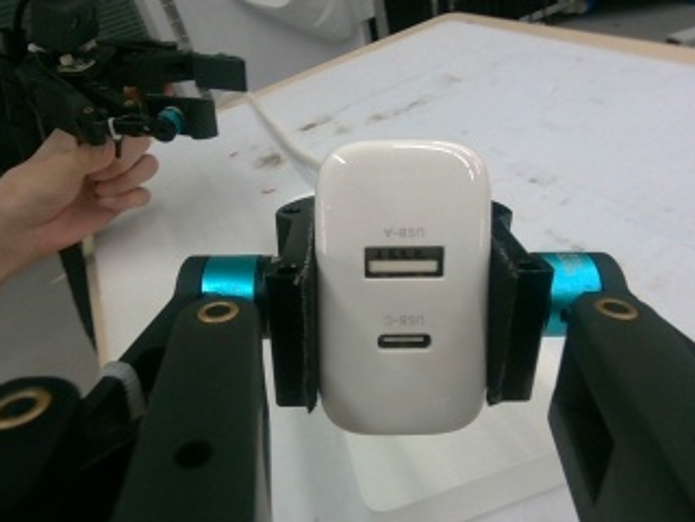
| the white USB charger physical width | 1.3 inches. |
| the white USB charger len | 2.3 inches. |
